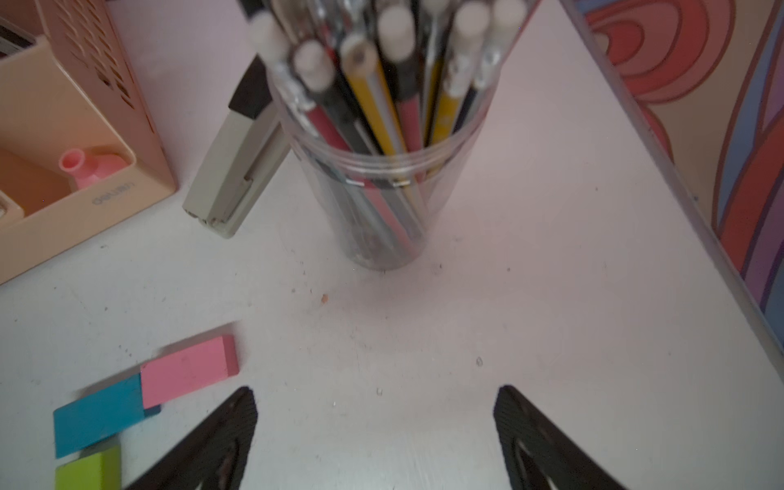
Question: in my own camera frame should I move up or down so I'm pointing straight at the white stapler near (237, 170)
Answer: Up

Question: Fingertips to the pink block near (186, 372): how far (mm)? No need to be exact.
Answer: 174mm

Question: i need the depth for the white stapler near (237, 170)
(Unit: mm) No need to be exact.
Answer: 218mm

Question: Give the lateral move that would center the gripper on the white stapler near (237, 170). (Unit: mm) No need to be exact.
Answer: 115mm to the left

